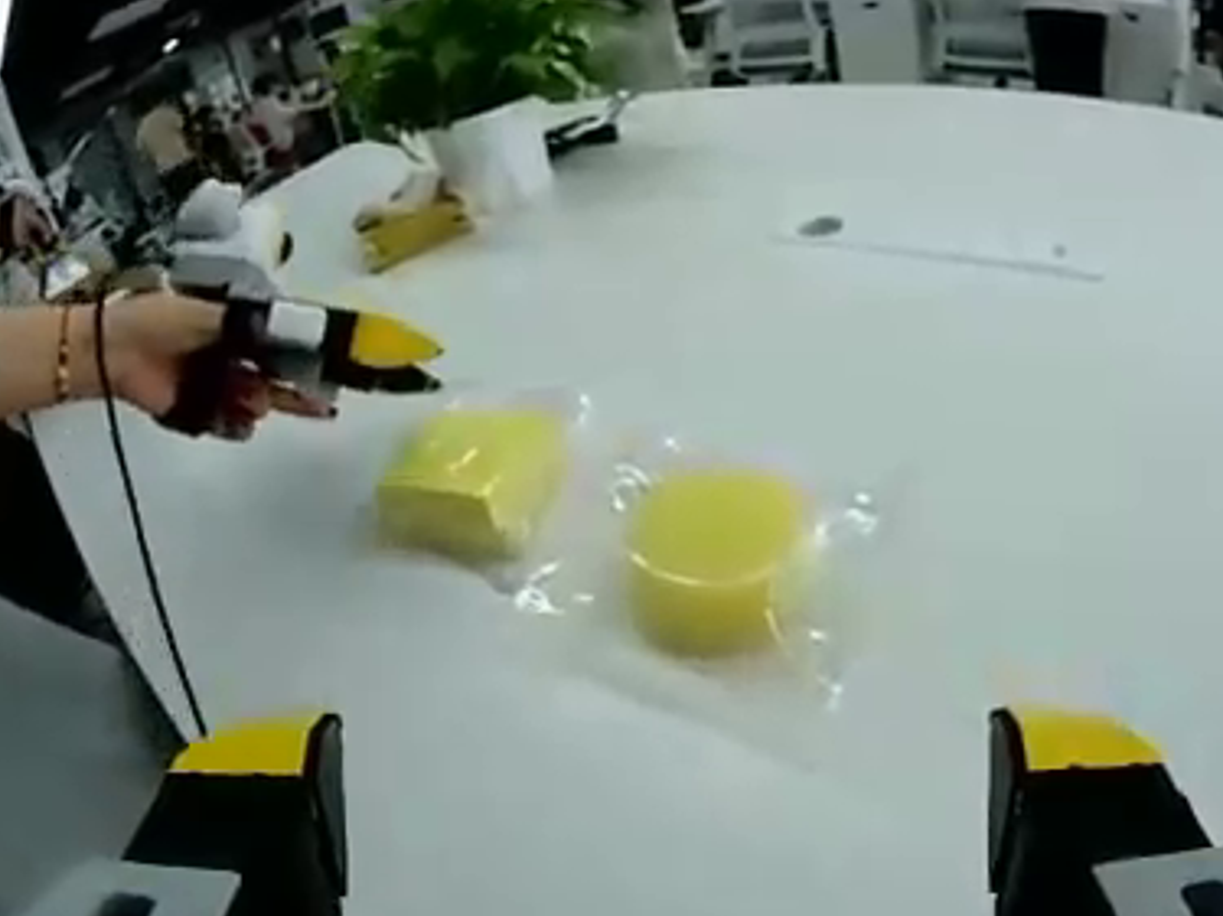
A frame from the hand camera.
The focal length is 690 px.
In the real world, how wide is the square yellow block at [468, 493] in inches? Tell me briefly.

Roughly 3.9 in.

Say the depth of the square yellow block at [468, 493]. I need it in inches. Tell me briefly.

Somewhere near 13.3 in.

